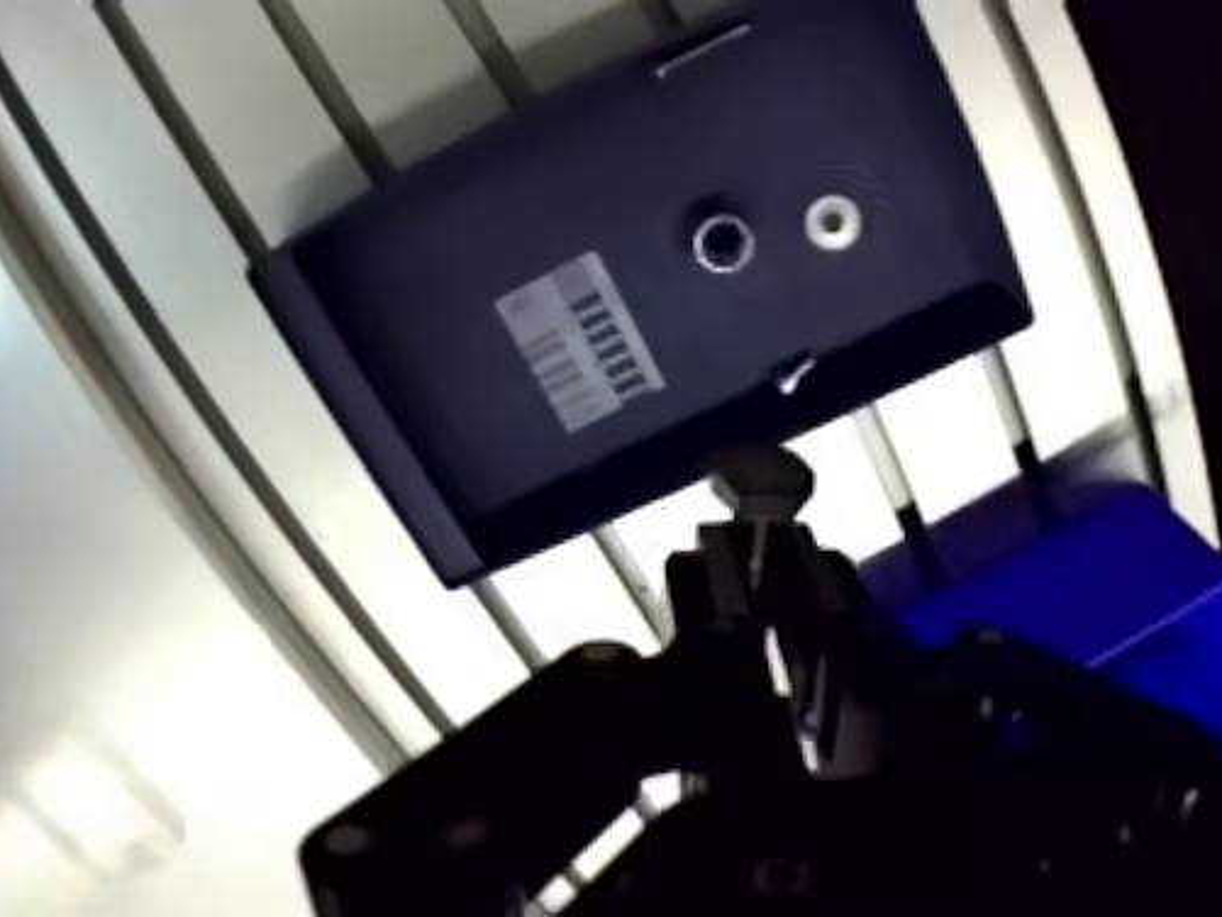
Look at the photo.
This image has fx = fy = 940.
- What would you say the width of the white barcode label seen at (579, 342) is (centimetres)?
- 3.7 cm
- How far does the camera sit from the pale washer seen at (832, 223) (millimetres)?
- 278 mm
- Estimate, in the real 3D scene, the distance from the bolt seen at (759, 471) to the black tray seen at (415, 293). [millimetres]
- 156 mm
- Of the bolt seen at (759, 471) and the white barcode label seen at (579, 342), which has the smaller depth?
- The bolt
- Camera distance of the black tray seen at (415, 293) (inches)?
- 11.4 in
